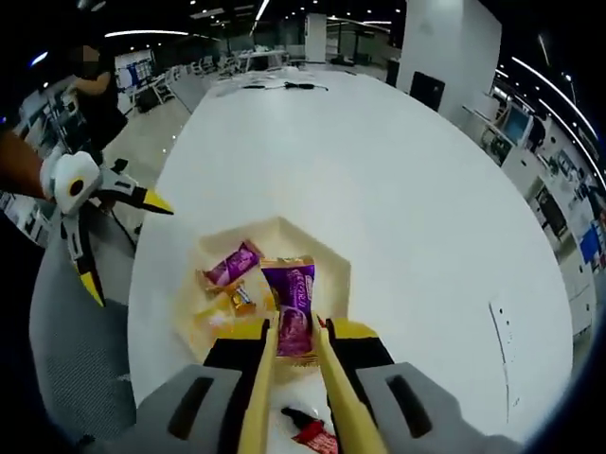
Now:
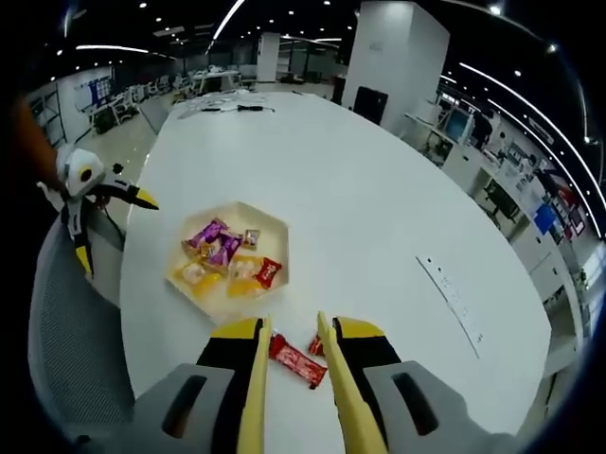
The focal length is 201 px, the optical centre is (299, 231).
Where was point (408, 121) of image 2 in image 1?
[465, 113]
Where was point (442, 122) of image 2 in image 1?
[501, 120]
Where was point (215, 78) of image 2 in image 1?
[261, 58]
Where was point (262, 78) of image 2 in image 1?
[311, 58]
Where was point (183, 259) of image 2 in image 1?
[201, 300]
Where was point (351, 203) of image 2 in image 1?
[427, 224]
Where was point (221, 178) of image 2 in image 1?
[260, 174]
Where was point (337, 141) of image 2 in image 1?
[404, 132]
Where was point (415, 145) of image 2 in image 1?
[471, 140]
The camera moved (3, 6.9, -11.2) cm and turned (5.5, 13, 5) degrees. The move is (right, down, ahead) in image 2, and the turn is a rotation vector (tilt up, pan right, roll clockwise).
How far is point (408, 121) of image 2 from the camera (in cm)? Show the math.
Match in image 1: (465, 113)
Lens distortion: too large to triangulate
Estimated depth ≈ 211.7 cm
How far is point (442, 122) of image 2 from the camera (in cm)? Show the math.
Match in image 1: (501, 120)
Lens distortion: too large to triangulate
Estimated depth ≈ 162.3 cm
